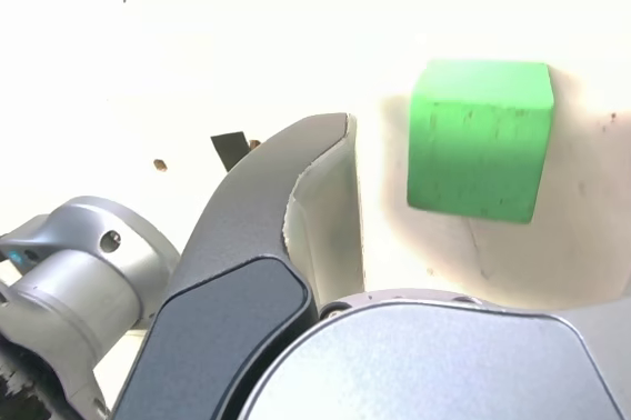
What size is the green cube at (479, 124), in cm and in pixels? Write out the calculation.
Actual size ≈ 5.2 cm
Opposite edges: (472, 216), (485, 62)
Size in the image = √((485 - 472)² + (216 - 62)²) = 155 px
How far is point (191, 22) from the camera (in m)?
0.181
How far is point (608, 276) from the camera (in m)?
0.179
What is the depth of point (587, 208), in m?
0.167
